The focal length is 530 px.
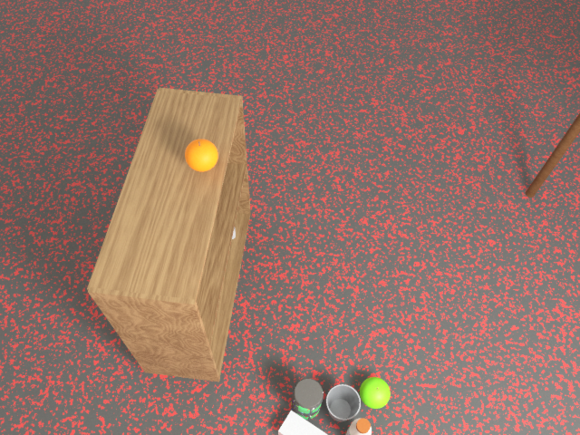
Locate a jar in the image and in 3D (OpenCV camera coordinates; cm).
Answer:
(307, 398), at (4.0, 41.2, 121.4)

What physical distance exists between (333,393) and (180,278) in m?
0.544

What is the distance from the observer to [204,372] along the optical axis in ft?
4.213

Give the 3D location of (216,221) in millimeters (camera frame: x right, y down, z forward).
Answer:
(-181, 10, 1307)

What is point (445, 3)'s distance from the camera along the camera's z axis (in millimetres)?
2191

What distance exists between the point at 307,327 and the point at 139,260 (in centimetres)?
59.6

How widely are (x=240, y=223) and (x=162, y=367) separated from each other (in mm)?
482

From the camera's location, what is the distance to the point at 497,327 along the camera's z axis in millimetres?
1440

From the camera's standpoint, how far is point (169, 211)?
40.73 inches

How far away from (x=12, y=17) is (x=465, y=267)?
1918mm

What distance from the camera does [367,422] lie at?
1161mm

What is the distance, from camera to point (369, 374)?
1363mm

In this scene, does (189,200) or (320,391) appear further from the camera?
(320,391)

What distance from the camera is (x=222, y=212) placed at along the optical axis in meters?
1.322

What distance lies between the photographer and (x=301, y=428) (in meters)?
1.252

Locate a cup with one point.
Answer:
(343, 402)

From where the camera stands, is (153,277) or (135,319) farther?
(135,319)

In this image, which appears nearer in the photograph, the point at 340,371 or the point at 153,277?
the point at 153,277

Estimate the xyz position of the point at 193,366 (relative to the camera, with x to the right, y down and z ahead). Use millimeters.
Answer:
(-227, 351, 1256)

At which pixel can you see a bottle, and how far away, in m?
(360, 428), 1.155 m
